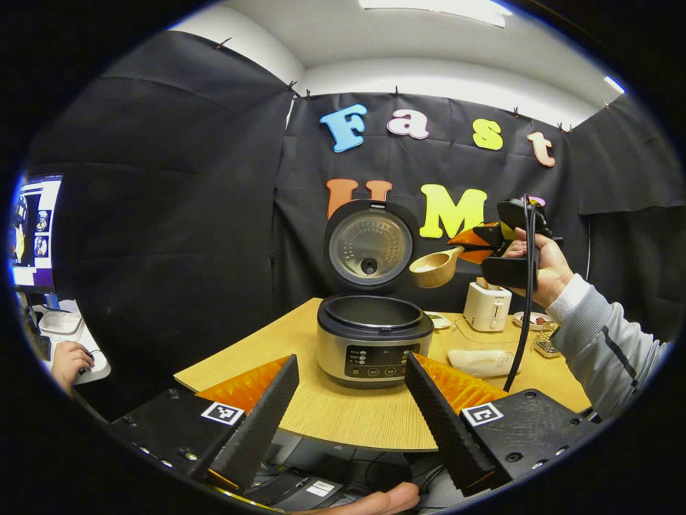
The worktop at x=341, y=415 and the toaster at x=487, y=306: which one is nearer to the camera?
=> Of the worktop at x=341, y=415 and the toaster at x=487, y=306, nearest the camera position is the worktop.
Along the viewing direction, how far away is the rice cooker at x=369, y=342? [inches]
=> The rice cooker at x=369, y=342 sits 12.8 in from the camera.
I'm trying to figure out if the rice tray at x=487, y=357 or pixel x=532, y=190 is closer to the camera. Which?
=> The nearer to the camera, of the rice tray at x=487, y=357 and pixel x=532, y=190, is the rice tray at x=487, y=357.
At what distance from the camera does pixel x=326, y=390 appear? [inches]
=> From the look of it, pixel x=326, y=390 is 13.6 in from the camera.
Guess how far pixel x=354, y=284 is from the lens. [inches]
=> Along the camera's viewing axis, pixel x=354, y=284 is 20.9 in out.
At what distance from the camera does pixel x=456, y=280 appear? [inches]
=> Along the camera's viewing axis, pixel x=456, y=280 is 37.4 in out.
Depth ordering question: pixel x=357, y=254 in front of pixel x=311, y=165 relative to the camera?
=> Yes
